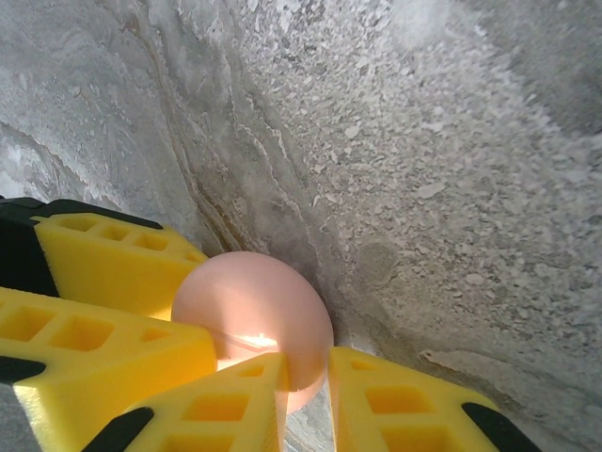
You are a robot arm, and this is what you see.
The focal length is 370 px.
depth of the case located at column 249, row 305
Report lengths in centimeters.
9.3 cm

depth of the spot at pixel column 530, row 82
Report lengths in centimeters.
6.2 cm

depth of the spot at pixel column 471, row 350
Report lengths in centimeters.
8.0 cm

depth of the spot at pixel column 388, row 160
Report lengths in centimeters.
8.2 cm

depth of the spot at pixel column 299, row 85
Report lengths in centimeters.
9.3 cm

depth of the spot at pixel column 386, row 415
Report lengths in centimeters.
6.0 cm

